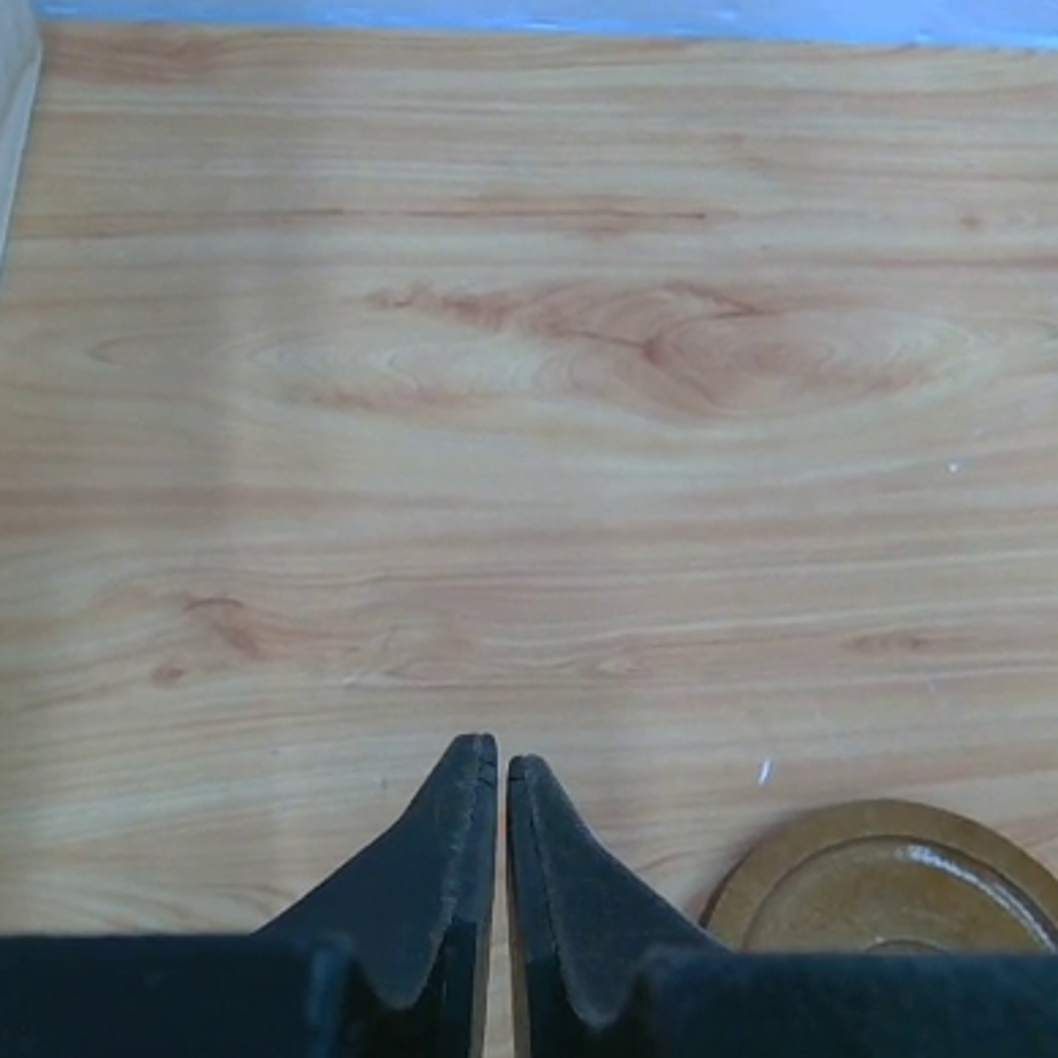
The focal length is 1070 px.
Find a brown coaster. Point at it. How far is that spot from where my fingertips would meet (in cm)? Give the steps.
Where the fingertips would meet: pixel (498, 770), depth ≈ 14.9 cm
Brown coaster: pixel (871, 874), depth ≈ 26.4 cm
Forward = object depth - fingertip depth = 26.4 - 14.9 = 11.5 cm
Right of the fingertips ≈ 9.2 cm
Down from the fingertips ≈ 4.0 cm
Straight-line distance = √(forward² + right² + down²) = √(11.5² + 9.2² + 4.0²) = 15.3 cm
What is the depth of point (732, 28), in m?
0.412
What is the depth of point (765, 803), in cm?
27.4
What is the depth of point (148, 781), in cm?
25.6
